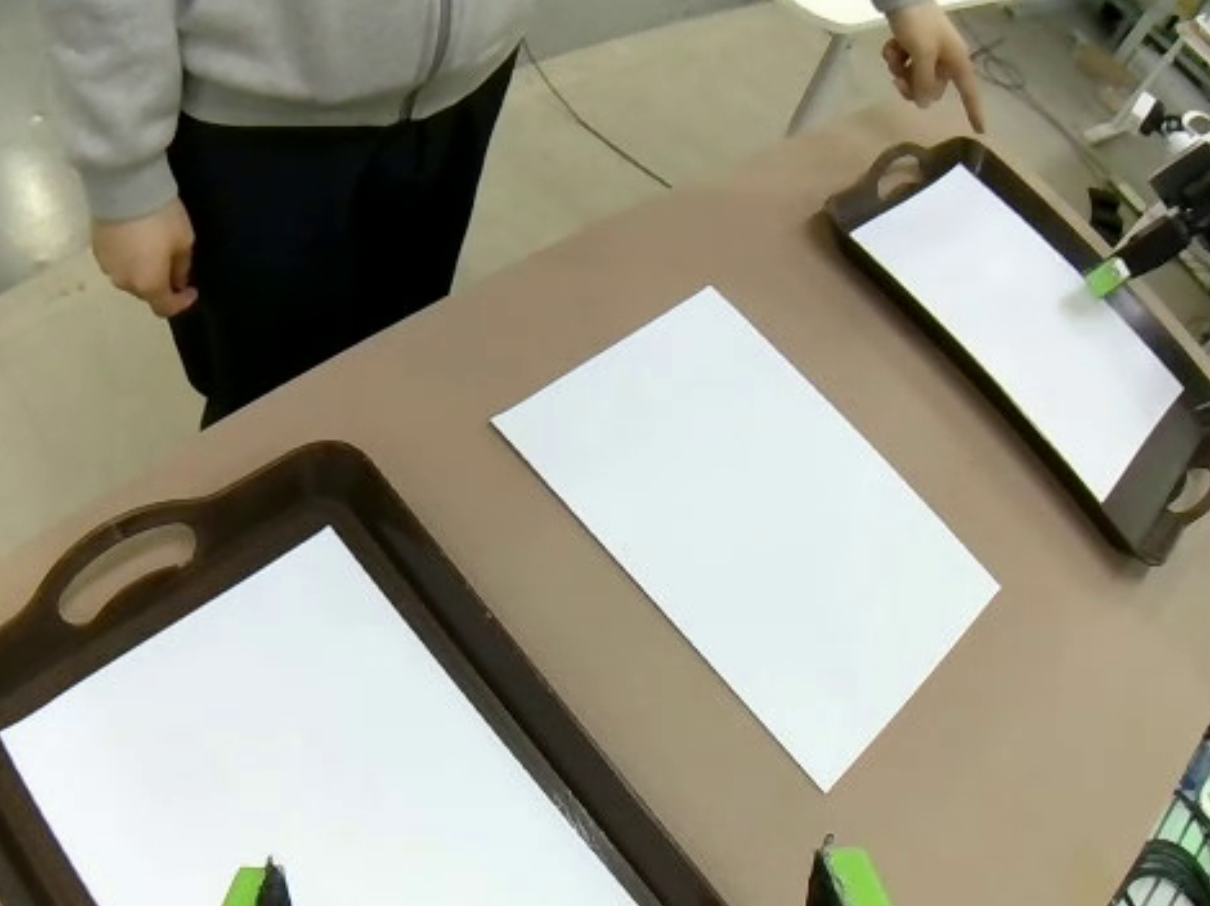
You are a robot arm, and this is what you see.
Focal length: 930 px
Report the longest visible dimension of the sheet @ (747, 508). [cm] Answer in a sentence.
A ruler laid along the sheet @ (747, 508) would read about 29.2 cm.

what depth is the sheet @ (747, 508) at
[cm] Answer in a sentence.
The depth of the sheet @ (747, 508) is 56.9 cm.

